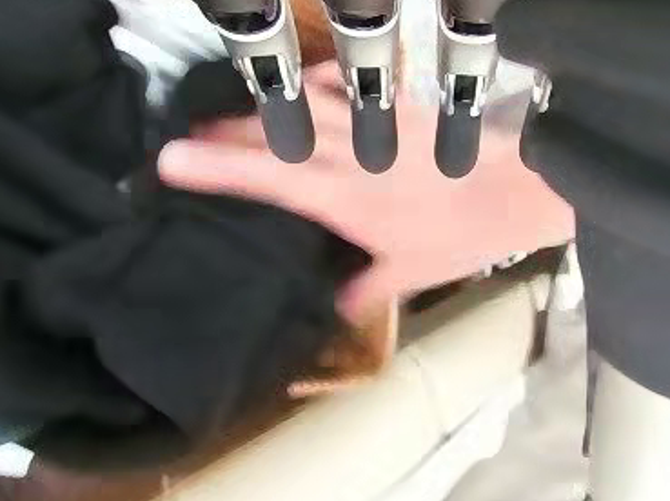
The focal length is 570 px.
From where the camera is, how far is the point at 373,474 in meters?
0.436

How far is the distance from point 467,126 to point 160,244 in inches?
6.70

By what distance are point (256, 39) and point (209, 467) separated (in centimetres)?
31.5

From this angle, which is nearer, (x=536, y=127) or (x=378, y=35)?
(x=536, y=127)

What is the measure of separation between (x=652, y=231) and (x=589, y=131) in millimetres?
16

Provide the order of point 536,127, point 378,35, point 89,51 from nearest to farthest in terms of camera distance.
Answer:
point 536,127 → point 378,35 → point 89,51

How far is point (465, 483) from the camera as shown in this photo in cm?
44.8

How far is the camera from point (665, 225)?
0.071 metres

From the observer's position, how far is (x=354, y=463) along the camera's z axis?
1.414ft

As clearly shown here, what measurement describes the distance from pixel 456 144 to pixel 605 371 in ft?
0.229

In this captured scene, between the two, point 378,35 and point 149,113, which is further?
point 149,113

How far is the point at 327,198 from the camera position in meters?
0.250

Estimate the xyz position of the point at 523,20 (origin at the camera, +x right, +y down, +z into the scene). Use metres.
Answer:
(0.023, -0.028, 0.070)

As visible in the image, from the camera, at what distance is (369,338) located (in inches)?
16.57

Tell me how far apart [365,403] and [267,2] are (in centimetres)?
39.2

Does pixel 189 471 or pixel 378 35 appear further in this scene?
pixel 189 471

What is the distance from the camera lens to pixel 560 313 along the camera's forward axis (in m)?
0.632

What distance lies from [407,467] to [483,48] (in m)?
0.400

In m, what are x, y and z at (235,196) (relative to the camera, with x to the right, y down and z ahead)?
(-0.043, -0.023, 0.270)

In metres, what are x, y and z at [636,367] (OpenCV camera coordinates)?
(0.066, 0.026, 0.118)

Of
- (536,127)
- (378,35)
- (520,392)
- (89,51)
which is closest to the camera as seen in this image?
(536,127)

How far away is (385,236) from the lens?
0.845ft

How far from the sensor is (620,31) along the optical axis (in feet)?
0.191
